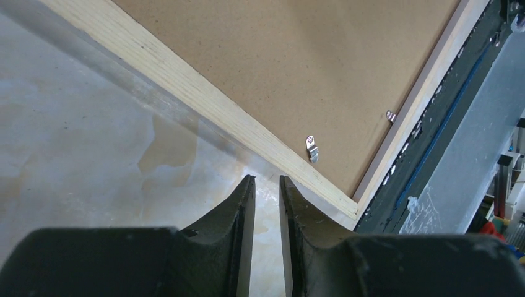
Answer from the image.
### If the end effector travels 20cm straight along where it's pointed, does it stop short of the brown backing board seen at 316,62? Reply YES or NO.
NO

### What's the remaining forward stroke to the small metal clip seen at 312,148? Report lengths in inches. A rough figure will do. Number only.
2

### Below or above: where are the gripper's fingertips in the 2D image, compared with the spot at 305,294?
above

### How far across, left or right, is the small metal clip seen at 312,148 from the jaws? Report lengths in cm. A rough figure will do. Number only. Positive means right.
3

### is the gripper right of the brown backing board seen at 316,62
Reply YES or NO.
NO

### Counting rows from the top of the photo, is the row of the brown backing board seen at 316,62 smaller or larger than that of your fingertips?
smaller

